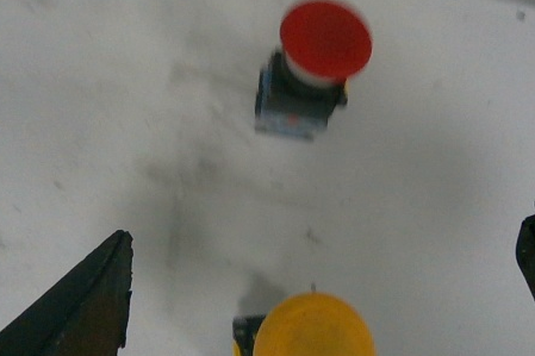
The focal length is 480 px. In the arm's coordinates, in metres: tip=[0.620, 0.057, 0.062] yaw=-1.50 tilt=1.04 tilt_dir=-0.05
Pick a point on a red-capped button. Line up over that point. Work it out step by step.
Red-capped button: pixel (325, 41)
Where the gripper would land: (230, 309)
Gap right in the image ~ 0.022 m
Gap up in the image ~ 0.089 m
Image right, in the arm's axes = (cos(yaw), sin(yaw)) = (cos(-1.50), sin(-1.50)) = (0.071, -0.997)
Image up, in the arm's axes = (-sin(yaw), cos(yaw)) = (0.997, 0.071)
Move = gap right * image right + gap up * image up = 0.022 * (0.071, -0.997) + 0.089 * (0.997, 0.071) = (0.090, -0.016) m
New position = tip + move = (0.620, 0.057) + (0.090, -0.016) = (0.710, 0.041) m
Length of the move = sqrt(0.090**2 + (-0.016)**2) = 0.091 m
Already lined up (within 0.02 m)? 0.091 >= 0.02, so no
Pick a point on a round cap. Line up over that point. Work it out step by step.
Round cap: pixel (313, 350)
Where the gripper would land: (230, 309)
Gap right in the image ~ 0.017 m
Gap up in the image ~ -0.020 m
Image right, in the arm's axes = (cos(yaw), sin(yaw)) = (cos(-1.50), sin(-1.50)) = (0.071, -0.997)
Image up, in the arm's axes = (-sin(yaw), cos(yaw)) = (0.997, 0.071)
Move = gap right * image right + gap up * image up = 0.017 * (0.071, -0.997) + (-0.020) * (0.997, 0.071) = (-0.019, -0.018) m
New position = tip + move = (0.620, 0.057) + (-0.019, -0.018) = (0.601, 0.039) m
Length of the move = sqrt((-0.019)**2 + (-0.018)**2) = 0.026 m
Already lined up (within 0.02 m)? 0.026 >= 0.02, so no
